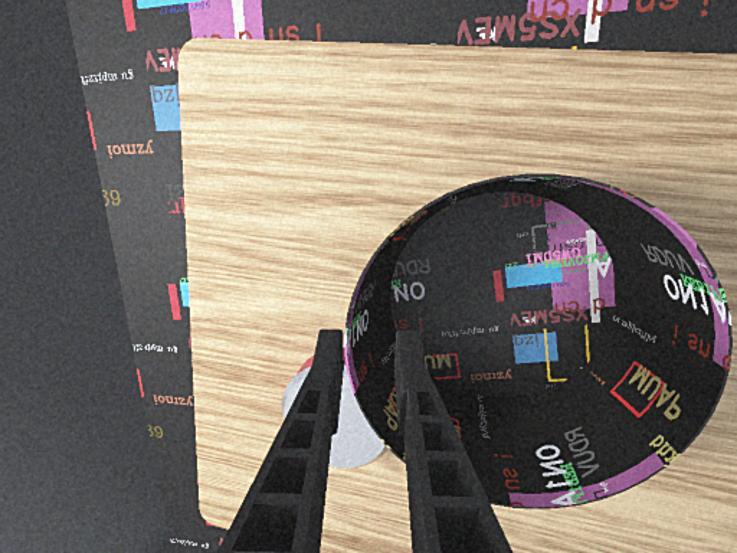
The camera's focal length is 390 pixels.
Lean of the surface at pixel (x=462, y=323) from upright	90°
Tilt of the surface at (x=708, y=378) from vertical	1°
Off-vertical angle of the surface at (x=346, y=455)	90°
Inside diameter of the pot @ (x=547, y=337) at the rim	7 in
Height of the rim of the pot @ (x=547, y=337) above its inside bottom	3 in
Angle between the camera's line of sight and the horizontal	71°
